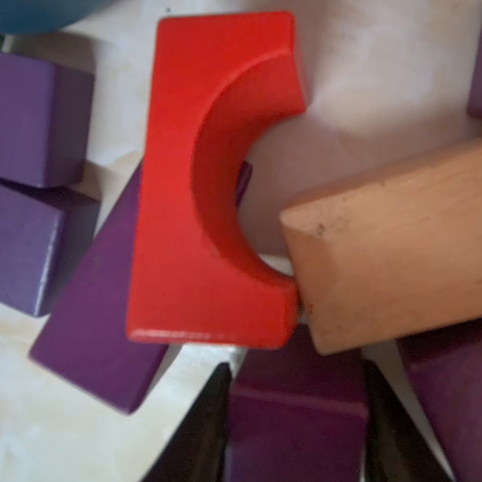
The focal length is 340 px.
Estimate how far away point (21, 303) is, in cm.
9.2
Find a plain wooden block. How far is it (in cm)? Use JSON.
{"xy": [478, 229], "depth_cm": 6.2}
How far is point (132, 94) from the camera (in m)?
0.10
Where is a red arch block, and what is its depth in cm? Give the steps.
Location: (207, 294)
Edges: (211, 342), (224, 15)
Size in the image = sqrt((224 - 211)**2 + (342 - 15)**2) = 327 px
True size ~ 5.6 cm
Distance = focal length * true size / size in the image = 340 * 5.6 / 327 = 5.8 cm
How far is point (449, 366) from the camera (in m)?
0.07
